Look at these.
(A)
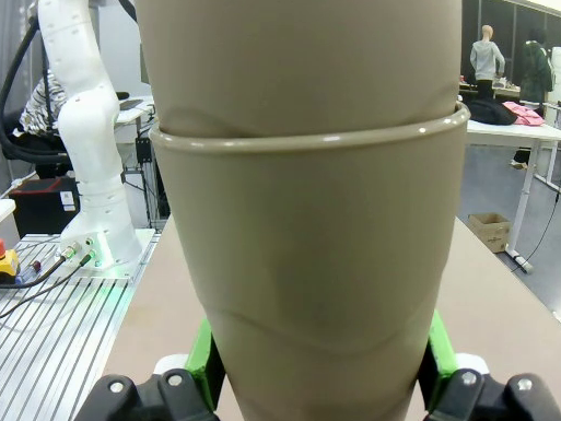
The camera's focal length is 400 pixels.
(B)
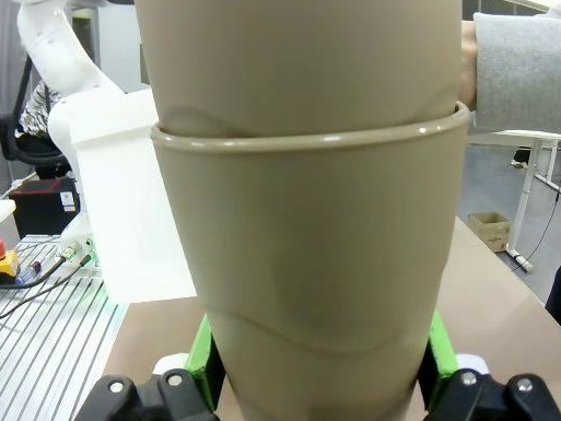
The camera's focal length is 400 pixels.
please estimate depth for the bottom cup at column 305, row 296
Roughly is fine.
8 centimeters
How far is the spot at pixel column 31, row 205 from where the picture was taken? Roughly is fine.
203 centimeters
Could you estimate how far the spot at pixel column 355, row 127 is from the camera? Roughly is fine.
6 centimeters
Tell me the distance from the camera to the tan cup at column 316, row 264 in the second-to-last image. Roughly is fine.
7 centimeters
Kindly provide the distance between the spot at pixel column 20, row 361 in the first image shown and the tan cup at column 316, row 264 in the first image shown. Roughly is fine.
73 centimeters
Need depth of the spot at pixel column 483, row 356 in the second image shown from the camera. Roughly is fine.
42 centimeters
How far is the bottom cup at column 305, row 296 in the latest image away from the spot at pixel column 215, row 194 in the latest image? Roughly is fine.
3 centimeters
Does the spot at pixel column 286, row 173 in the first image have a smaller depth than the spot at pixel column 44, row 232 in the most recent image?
yes
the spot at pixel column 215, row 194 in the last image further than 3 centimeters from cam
yes
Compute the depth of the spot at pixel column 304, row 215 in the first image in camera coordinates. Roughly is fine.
7 centimeters
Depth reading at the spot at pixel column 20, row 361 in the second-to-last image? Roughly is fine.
57 centimeters
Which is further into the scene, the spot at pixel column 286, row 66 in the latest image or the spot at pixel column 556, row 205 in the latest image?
the spot at pixel column 556, row 205 in the latest image
